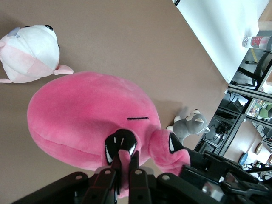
<question>Work out how far the pink toy at (85, 115) is from the camera's viewpoint.</question>
<answer>190 mm</answer>
<question>From this vantage point, how far off is the spot at (206, 184)?</question>
<answer>218 mm</answer>
<question>So how much further back is the spot at (32, 32) than the spot at (91, 77), then?</question>
<answer>91 mm</answer>
<question>Could you estimate how far the spot at (230, 137) is from the camera?</question>
<answer>1518 mm</answer>
<question>Of the two, the spot at (224, 167) and the spot at (257, 11), which one is farther back?</question>
<answer>the spot at (257, 11)</answer>
<question>If you stretched a string from the spot at (230, 137) straight to the pink toy at (85, 115), how long would it be?</question>
<answer>1646 mm</answer>
<question>what depth is the spot at (71, 97) at</question>
<answer>196 mm</answer>
<question>Estimate the real-world distance between the spot at (71, 97) and the spot at (257, 11).</question>
<answer>1339 mm</answer>
